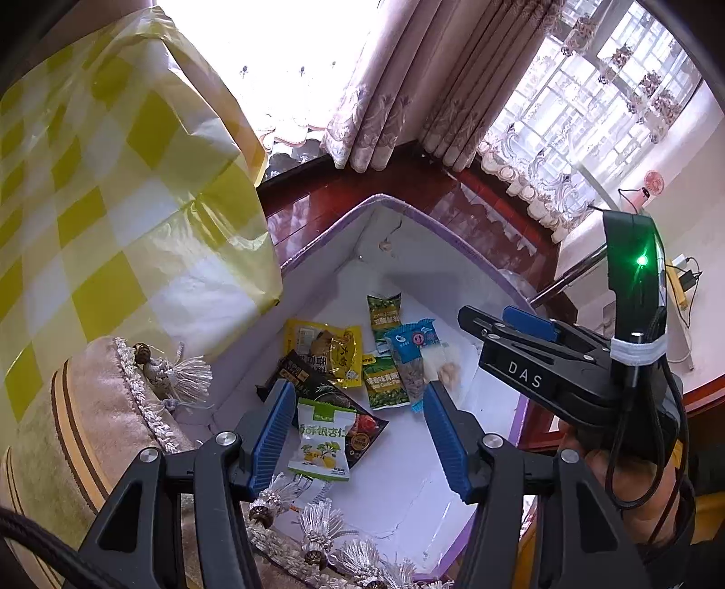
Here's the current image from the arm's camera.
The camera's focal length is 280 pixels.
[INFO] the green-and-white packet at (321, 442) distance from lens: 255 millimeters
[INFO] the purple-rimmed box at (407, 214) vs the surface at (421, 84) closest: the purple-rimmed box at (407, 214)
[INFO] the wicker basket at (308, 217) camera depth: not visible
